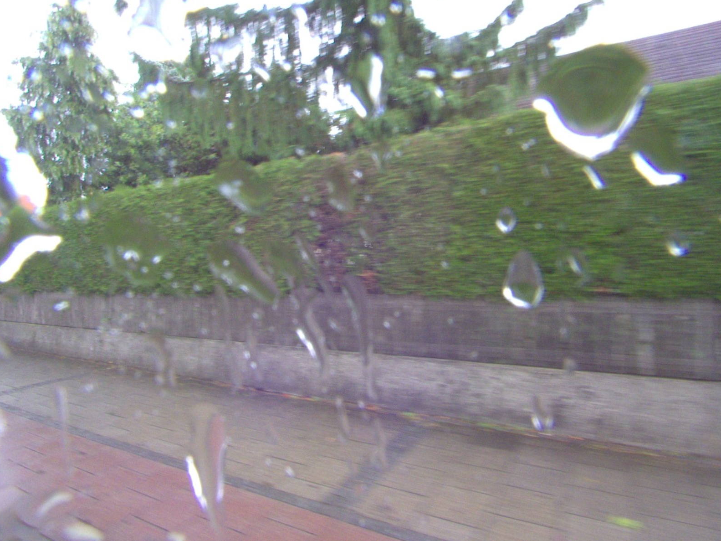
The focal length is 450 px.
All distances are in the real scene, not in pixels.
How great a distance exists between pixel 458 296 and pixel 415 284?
0.42 meters

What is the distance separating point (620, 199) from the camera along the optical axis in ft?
11.3

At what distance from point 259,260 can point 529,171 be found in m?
2.94

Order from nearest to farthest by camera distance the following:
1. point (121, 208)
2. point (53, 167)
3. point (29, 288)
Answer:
1. point (121, 208)
2. point (29, 288)
3. point (53, 167)

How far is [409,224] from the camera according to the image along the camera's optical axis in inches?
167

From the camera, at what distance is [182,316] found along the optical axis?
5.94m

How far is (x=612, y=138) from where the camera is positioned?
3.49 metres

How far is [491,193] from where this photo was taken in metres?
3.91

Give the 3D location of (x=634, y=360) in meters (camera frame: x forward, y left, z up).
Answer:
(3.46, -2.06, -0.65)

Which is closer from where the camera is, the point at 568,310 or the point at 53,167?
the point at 568,310

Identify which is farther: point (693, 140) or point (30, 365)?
point (30, 365)

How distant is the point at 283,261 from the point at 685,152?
359 centimetres

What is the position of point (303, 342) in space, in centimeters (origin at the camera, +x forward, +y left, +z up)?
(488, 64, -77)

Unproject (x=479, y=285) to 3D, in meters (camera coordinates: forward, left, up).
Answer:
(4.00, -1.05, -0.13)

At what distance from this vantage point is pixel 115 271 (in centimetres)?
648

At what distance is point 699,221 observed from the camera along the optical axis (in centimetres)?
322

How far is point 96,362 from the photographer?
662 centimetres

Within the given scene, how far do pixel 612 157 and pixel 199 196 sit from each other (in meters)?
4.49

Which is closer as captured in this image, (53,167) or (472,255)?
(472,255)

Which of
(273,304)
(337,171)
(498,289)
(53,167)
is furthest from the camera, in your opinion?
(53,167)

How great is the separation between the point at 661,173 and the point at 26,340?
32.5 ft

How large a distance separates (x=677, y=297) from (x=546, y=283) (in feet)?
2.82

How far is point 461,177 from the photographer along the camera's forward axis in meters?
4.07
